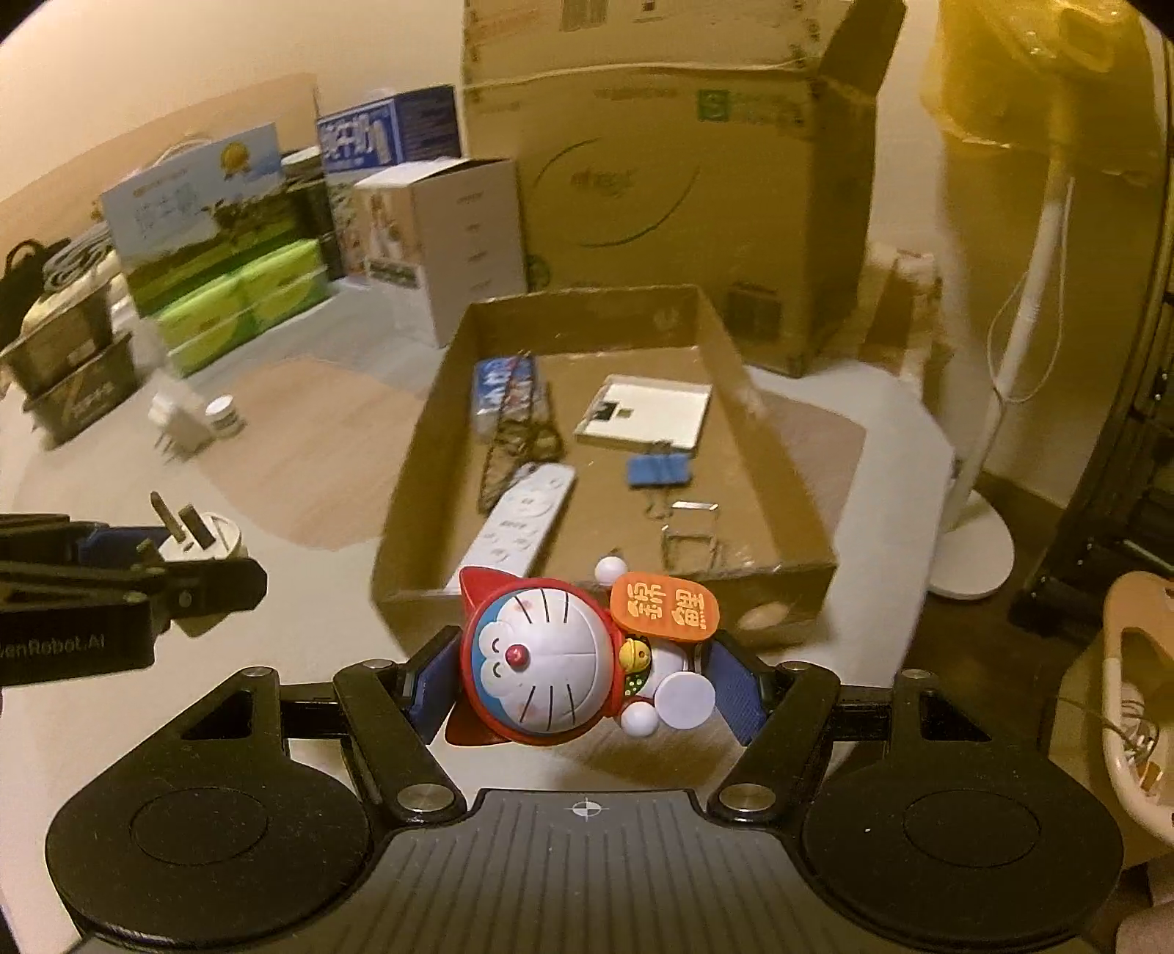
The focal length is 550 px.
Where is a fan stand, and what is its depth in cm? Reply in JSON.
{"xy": [968, 558], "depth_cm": 83.2}
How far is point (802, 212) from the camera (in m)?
0.361
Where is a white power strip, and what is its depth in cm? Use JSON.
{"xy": [525, 525], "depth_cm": 32.4}
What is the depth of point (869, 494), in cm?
35.1
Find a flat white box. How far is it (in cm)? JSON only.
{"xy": [646, 414], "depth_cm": 42.0}
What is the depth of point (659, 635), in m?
0.126
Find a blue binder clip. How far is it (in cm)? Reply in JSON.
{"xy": [657, 470], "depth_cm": 35.6}
